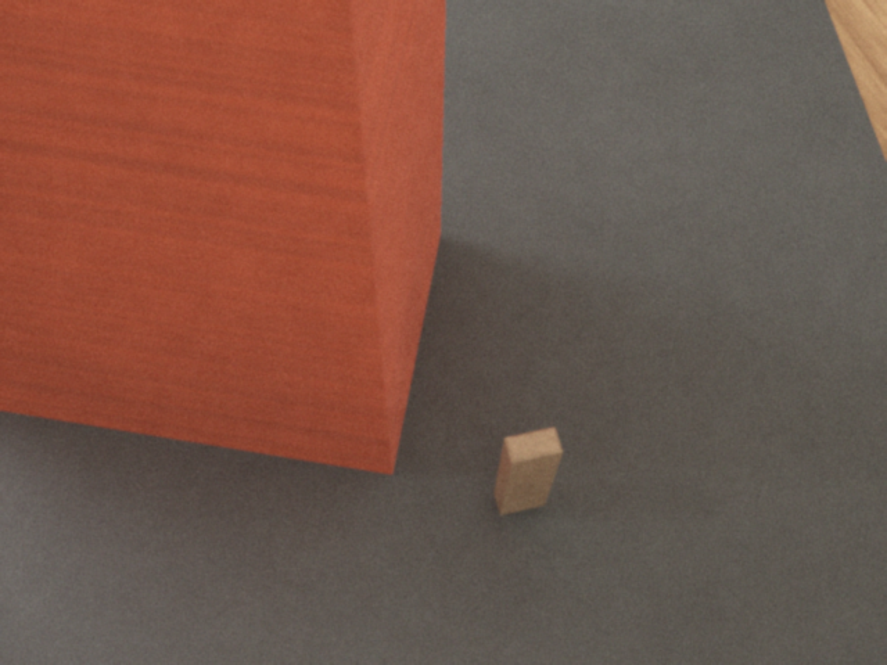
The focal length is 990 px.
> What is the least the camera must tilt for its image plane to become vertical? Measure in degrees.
around 62 degrees
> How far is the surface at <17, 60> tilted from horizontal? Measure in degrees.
around 90 degrees
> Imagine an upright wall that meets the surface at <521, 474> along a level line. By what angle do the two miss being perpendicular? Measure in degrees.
around 90 degrees
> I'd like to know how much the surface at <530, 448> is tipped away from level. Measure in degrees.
around 1 degree
